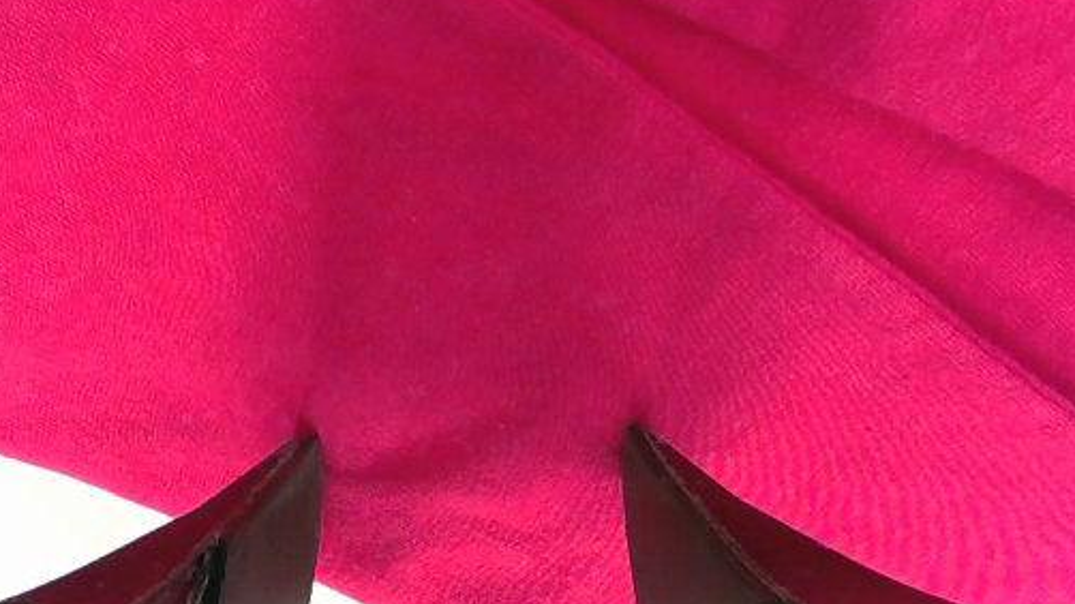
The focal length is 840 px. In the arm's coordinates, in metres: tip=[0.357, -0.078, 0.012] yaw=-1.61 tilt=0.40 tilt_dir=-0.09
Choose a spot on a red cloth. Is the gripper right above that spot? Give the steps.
Red cloth: at (463, 155)
Spot straight below the gripper: (469, 455)
Gap right in the picture ≈ 0.001 m
Gap up in the picture ≈ 0.054 m
Picture right, in the arm's axes = (cos(yaw), sin(yaw)) = (cos(-1.61), sin(-1.61)) = (-0.039, -0.999)
Picture up, in the arm's axes = (-sin(yaw), cos(yaw)) = (0.999, -0.039)
Move = gap right · picture right + gap up · picture up = 0.001 · (-0.039, -0.999) + 0.054 · (0.999, -0.039) = (0.054, -0.003) m
Target = tip + move = (0.357, -0.078) + (0.054, -0.003) = (0.411, -0.081) m
Length of the move = √(0.054² + (-0.003)²) = 0.054 m
Lined up (within 0.02 m)? 0.054 ≥ 0.02, so no
